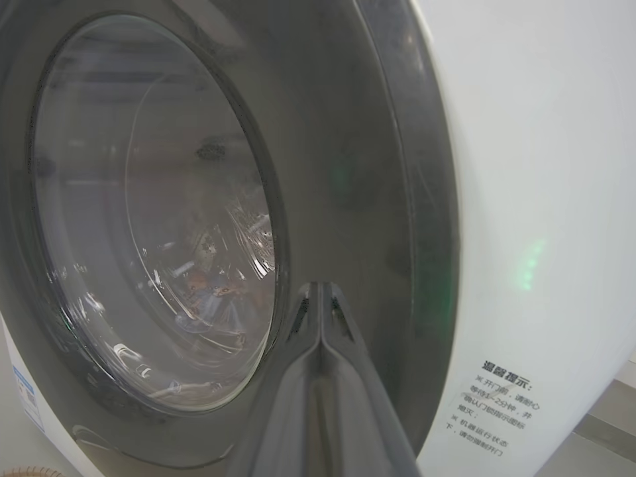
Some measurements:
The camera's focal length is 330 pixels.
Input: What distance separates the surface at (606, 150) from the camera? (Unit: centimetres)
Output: Depth: 10.0 centimetres.
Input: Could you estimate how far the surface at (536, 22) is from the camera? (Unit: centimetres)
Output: 10.0 centimetres or so.
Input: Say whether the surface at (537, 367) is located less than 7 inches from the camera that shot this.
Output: Yes.
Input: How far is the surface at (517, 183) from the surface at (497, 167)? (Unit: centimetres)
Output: About 0.9 centimetres, straight-line.
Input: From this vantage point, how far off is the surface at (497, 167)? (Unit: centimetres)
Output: 11.3 centimetres, roughly.
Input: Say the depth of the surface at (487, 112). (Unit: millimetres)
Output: I'd estimate 111 millimetres.
